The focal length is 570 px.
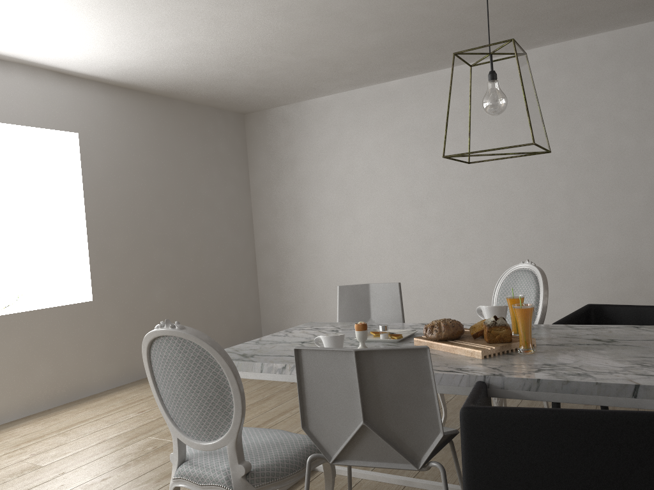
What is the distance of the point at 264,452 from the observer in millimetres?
1732

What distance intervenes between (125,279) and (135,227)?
0.44 meters

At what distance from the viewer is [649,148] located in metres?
4.09

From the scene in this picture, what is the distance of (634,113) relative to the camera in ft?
13.6

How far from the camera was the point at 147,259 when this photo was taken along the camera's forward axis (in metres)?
4.72

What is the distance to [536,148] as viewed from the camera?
4487 millimetres

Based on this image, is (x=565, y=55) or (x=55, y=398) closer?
(x=55, y=398)

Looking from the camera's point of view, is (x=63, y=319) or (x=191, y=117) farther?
(x=191, y=117)

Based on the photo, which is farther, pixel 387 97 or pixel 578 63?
pixel 387 97

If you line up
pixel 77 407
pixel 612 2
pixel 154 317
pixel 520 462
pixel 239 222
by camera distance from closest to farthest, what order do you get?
pixel 520 462 → pixel 612 2 → pixel 77 407 → pixel 154 317 → pixel 239 222

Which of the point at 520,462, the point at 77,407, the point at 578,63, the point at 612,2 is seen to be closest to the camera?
the point at 520,462

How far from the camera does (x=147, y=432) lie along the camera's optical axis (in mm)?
3202

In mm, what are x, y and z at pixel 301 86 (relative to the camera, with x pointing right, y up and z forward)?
(-229, 1407, 5021)

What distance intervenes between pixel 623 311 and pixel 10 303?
3.98 metres

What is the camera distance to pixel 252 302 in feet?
19.3

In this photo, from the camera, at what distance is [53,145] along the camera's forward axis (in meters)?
4.50

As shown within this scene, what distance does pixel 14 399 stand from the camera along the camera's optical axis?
3.70m

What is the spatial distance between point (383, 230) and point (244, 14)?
8.01ft

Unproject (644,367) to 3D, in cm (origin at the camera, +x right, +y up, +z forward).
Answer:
(91, -35, 162)

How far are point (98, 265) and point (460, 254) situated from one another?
2.93 metres

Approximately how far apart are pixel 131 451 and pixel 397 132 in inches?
134

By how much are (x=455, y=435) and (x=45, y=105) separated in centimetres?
369

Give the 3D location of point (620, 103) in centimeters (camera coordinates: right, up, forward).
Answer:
(216, 104, 417)
